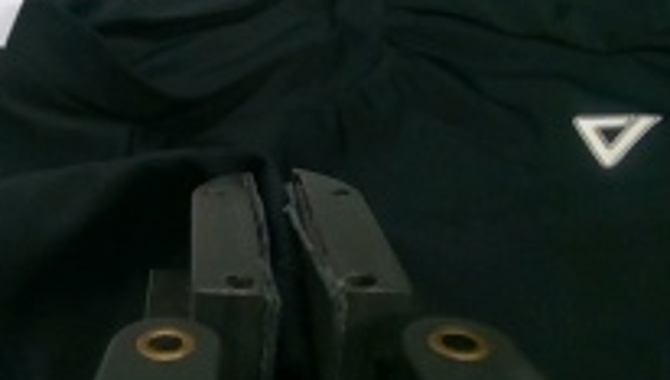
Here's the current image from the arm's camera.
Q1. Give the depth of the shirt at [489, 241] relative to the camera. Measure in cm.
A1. 20.7

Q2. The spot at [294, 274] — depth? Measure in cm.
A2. 9.5

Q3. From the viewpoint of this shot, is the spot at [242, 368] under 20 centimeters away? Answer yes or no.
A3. yes

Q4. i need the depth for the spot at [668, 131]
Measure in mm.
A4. 241

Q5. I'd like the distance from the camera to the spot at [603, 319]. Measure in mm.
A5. 197

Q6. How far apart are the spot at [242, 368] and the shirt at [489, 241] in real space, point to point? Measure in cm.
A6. 13.6

